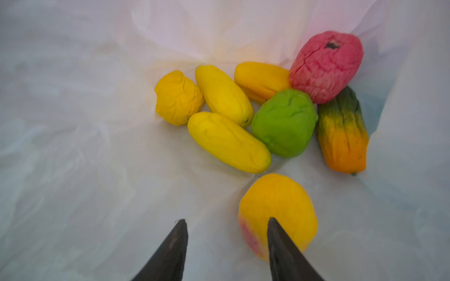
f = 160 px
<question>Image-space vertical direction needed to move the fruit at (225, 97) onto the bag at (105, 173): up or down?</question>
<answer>down</answer>
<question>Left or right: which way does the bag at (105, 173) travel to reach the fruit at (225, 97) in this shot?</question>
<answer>right</answer>
